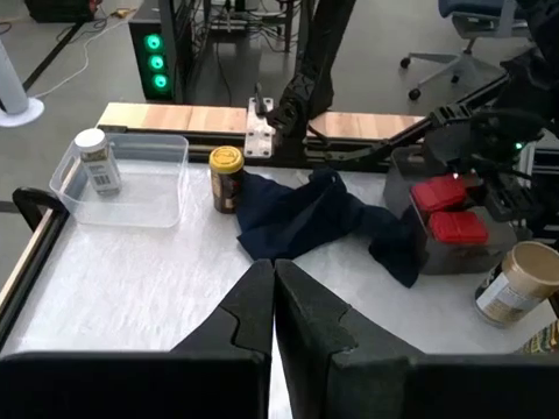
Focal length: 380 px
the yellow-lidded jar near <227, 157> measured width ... 1.9 inches.
